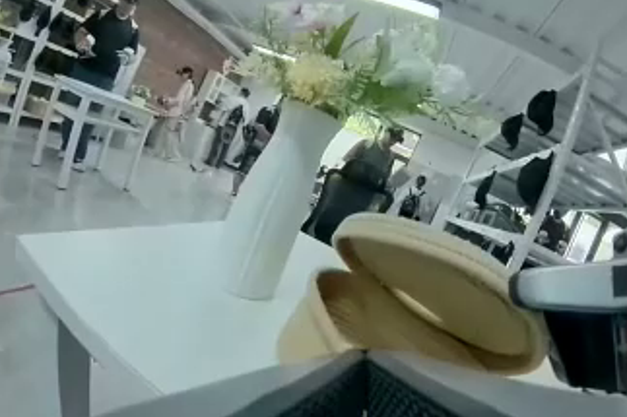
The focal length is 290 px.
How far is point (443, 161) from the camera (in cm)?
412.9
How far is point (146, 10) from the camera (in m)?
3.478
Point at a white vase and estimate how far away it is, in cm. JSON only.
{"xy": [268, 212], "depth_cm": 31.5}
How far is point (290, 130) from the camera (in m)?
0.316
